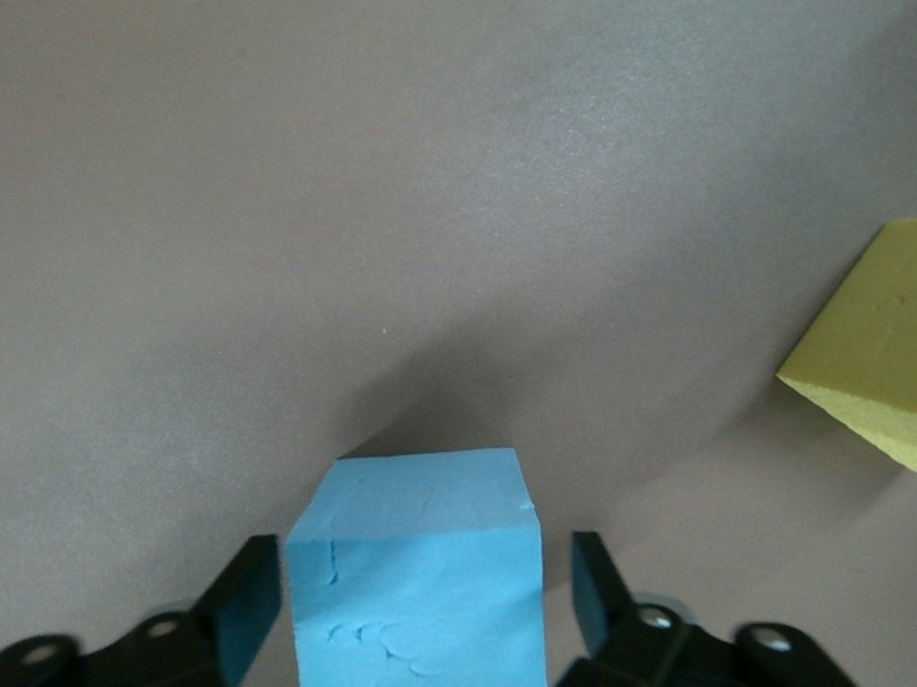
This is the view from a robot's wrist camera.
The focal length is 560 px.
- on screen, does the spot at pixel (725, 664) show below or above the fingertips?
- The spot at pixel (725, 664) appears below the fingertips in the image.
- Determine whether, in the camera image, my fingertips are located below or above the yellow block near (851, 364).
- The fingertips appear below the yellow block near (851, 364) in the camera image.
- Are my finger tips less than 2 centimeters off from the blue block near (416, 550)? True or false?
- False
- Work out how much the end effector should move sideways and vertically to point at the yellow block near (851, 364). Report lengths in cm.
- Just 12.5 centimeters to the right and 5.4 centimeters up.
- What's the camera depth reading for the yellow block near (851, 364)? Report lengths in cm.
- Roughly 16.1 centimeters.
